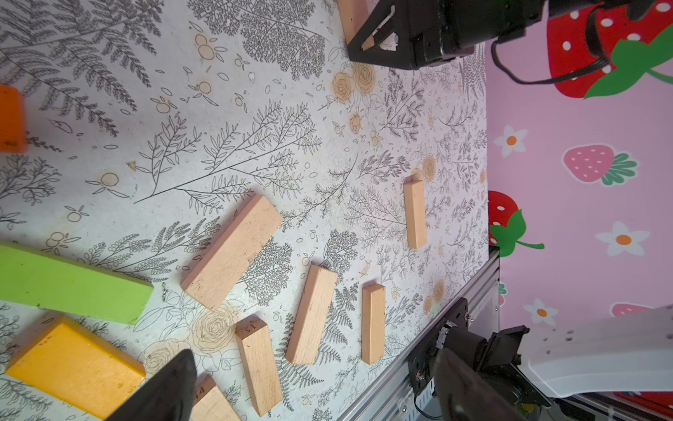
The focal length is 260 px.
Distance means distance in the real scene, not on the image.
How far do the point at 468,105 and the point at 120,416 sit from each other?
0.567 meters

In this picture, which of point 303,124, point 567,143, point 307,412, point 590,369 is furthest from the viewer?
point 567,143

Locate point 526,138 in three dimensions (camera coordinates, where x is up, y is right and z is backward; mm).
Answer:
(138, 391, -569)

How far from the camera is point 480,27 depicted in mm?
179

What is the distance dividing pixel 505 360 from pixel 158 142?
487mm

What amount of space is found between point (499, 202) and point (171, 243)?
0.678 metres

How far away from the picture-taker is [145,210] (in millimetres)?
166

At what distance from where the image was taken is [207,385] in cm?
19.6

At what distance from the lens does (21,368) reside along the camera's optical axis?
12.3cm

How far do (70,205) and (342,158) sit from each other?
0.224 meters

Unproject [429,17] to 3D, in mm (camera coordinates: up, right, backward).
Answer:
(129, 66, -192)

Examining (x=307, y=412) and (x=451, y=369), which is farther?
(x=307, y=412)

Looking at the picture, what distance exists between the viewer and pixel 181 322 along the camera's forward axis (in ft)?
0.616

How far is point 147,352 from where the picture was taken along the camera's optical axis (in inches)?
6.83

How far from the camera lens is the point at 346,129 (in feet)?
0.946

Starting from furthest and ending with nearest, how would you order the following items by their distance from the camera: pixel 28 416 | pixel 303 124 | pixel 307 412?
pixel 307 412 → pixel 303 124 → pixel 28 416

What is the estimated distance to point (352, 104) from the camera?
291 millimetres

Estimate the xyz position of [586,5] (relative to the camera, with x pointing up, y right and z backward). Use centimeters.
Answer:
(10.5, 13.5, -15.3)

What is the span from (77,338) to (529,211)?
737 millimetres

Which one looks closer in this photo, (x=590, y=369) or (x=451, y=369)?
(x=451, y=369)

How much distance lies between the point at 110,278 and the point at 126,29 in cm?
14.4

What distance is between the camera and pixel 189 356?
86 millimetres

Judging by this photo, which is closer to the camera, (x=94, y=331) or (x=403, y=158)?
(x=94, y=331)
